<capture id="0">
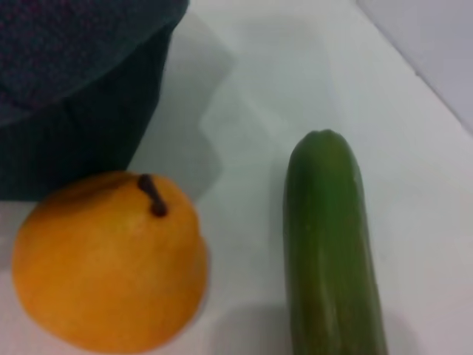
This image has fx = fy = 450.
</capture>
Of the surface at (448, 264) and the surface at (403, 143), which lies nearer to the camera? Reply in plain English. The surface at (448, 264) is in front.
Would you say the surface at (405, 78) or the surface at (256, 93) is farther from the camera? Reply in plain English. That's the surface at (405, 78).
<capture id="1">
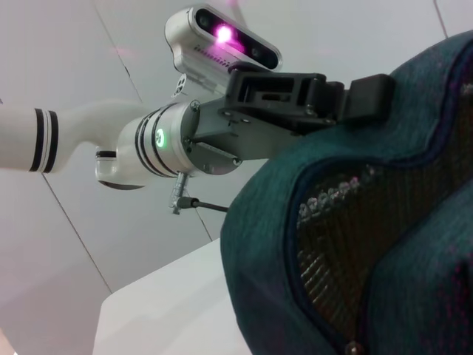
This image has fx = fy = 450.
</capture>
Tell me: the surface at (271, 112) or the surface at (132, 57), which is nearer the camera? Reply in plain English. The surface at (271, 112) is nearer.
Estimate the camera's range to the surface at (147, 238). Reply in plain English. About 62.8 inches.
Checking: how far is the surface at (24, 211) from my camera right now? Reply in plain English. Its depth is about 57.9 inches.
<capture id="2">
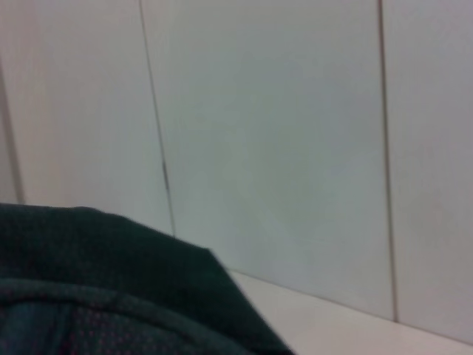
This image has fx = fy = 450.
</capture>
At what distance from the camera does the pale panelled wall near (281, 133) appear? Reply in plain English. That's 18.6 inches.
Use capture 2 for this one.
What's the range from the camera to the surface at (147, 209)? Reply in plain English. Maybe 27.8 inches.
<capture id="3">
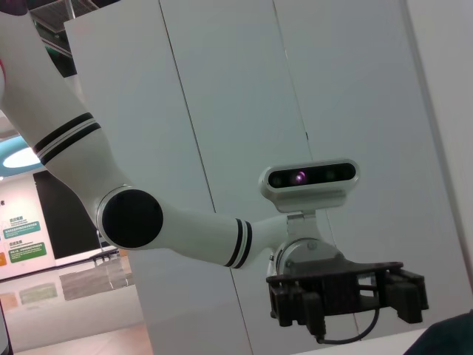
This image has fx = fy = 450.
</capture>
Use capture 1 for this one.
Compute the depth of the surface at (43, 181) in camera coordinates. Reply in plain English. The camera is 58.2 inches from the surface at (43, 181).
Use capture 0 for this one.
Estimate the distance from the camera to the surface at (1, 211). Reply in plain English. Roughly 8.2 inches.
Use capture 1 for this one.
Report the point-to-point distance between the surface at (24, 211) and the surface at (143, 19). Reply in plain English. They're about 30.0 inches apart.
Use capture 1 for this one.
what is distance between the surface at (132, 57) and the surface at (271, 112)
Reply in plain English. 57.8 inches
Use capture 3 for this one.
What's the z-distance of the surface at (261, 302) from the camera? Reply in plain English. Its depth is about 65.4 inches.
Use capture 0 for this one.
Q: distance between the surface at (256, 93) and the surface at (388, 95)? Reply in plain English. approx 4.1 inches
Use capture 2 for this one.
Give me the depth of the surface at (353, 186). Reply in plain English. 16.6 inches or so.
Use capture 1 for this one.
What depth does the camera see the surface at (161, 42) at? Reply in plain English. It's about 62.7 inches away.
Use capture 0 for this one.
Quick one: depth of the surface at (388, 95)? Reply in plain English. Maybe 13.0 inches.
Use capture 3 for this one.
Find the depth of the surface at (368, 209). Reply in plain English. Its depth is about 65.4 inches.
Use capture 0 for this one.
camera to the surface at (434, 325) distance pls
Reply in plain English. That's 9.5 inches.
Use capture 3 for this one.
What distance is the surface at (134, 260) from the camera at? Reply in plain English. Roughly 66.6 inches from the viewpoint.
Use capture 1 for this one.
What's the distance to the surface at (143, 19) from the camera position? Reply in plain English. The depth is 61.7 inches.
